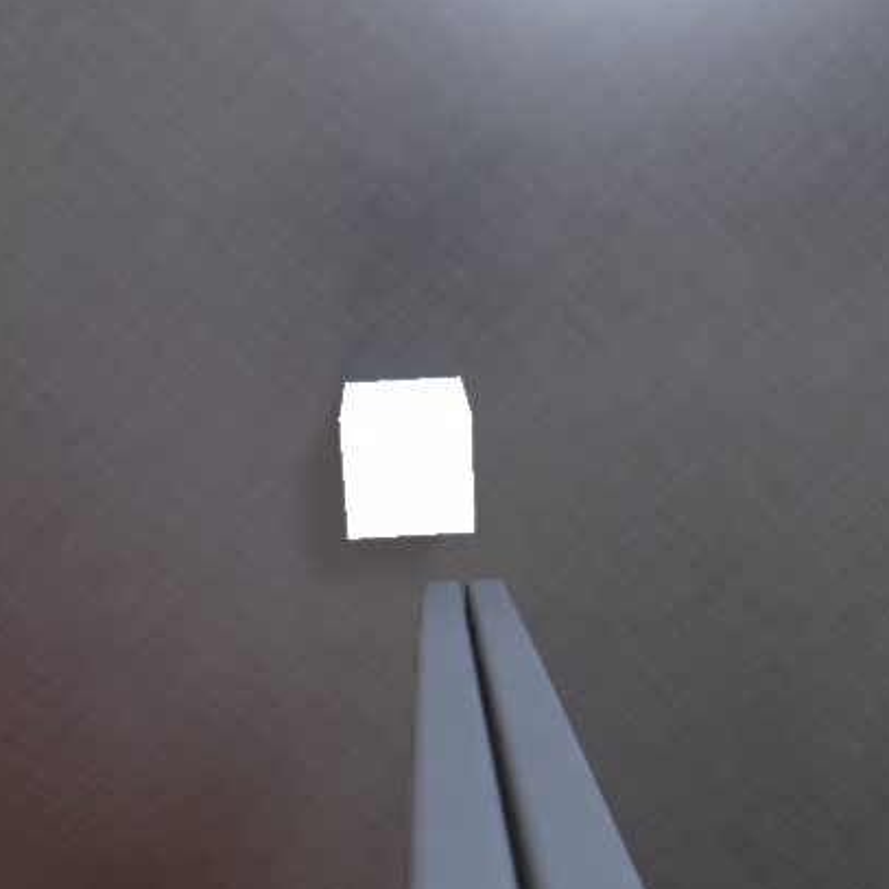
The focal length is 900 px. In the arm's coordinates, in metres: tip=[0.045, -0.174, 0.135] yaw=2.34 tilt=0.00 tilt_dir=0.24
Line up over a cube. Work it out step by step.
Cube: at (407, 457)
Where the gripper would land: (437, 449)
Offset right in the image ≈ -0.006 m
Offset up in the image ≈ -0.002 m
Image right, in the arm's axes = (cos(yaw), sin(yaw)) = (cos(2.34), sin(2.34)) = (-0.696, 0.718)
Image up, in the arm's axes = (-sin(yaw), cos(yaw)) = (-0.718, -0.696)
Move = offset right * image right + offset up * image up = -0.006 * (-0.696, 0.718) + (-0.002) * (-0.718, -0.696) = (0.006, -0.003) m
New position = tip + move = (0.045, -0.174) + (0.006, -0.003) = (0.051, -0.177) m
Distance to move = sqrt(0.006^2 + (-0.003)^2) = 0.007 m
Already lined up (within 0.02 m)? 0.007 < 0.02, so yes
